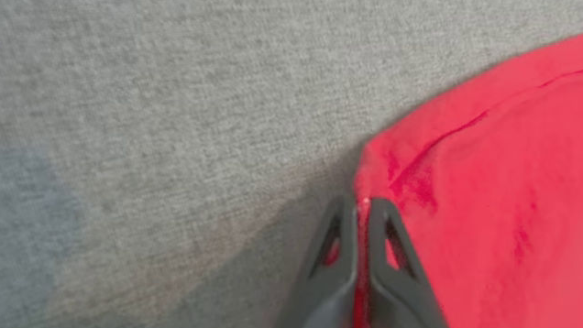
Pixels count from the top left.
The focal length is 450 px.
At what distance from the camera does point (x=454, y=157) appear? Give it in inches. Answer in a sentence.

The estimated depth of point (x=454, y=157) from the camera is 5.5 inches.

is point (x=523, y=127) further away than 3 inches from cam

Yes.

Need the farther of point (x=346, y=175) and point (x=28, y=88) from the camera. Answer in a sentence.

Looking at point (x=346, y=175) and point (x=28, y=88), the one further back is point (x=346, y=175).

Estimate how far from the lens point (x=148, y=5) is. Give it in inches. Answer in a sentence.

The camera is separated from point (x=148, y=5) by 4.0 inches.

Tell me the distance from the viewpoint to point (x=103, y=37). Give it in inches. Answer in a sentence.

Measured from the camera, point (x=103, y=37) is 3.8 inches away.

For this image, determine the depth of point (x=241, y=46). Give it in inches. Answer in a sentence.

The camera depth at point (x=241, y=46) is 4.3 inches.

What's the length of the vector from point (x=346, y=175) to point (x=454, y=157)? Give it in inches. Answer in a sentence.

The real-world distance between point (x=346, y=175) and point (x=454, y=157) is approximately 1.6 inches.

